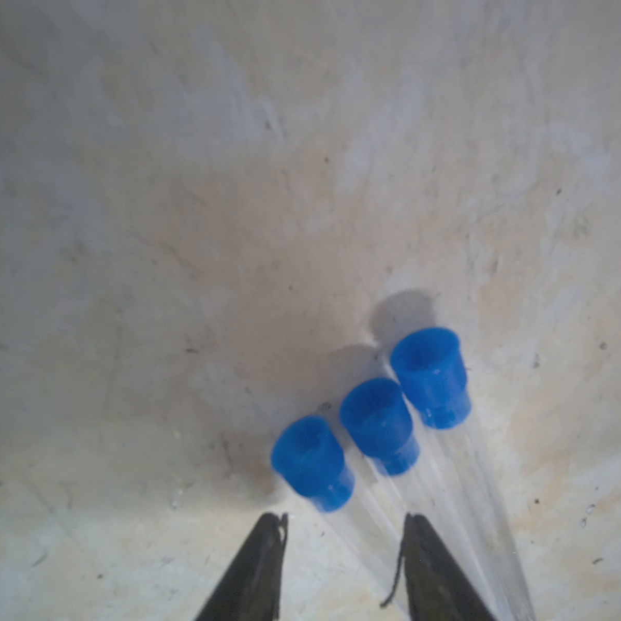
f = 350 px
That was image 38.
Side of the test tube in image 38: right.
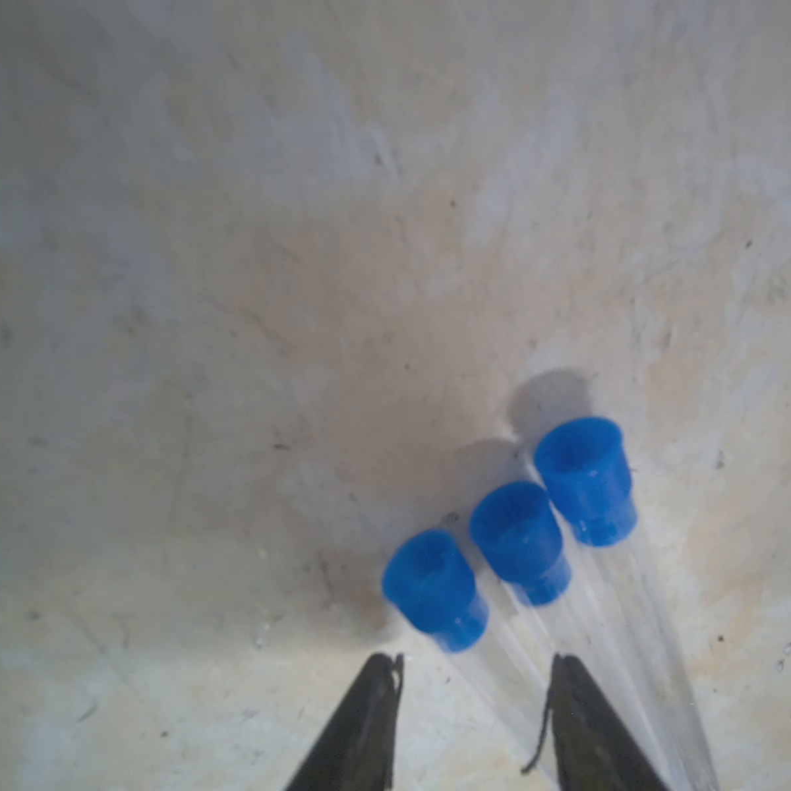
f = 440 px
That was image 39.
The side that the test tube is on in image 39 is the right.
